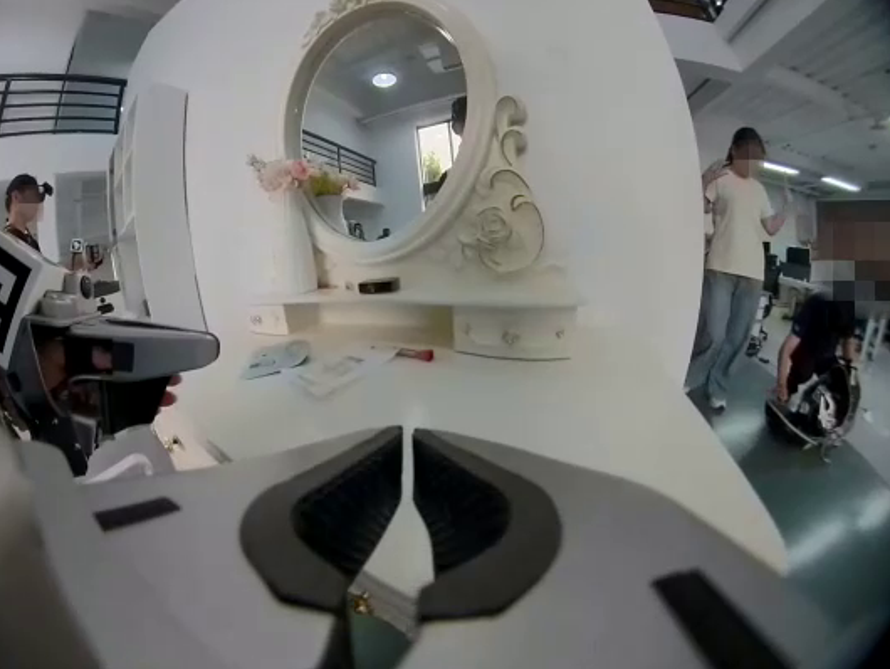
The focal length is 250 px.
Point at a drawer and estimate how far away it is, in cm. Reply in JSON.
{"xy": [516, 328], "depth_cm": 32.5}
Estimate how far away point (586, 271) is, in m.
0.381
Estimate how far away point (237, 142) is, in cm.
63.0
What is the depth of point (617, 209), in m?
0.342
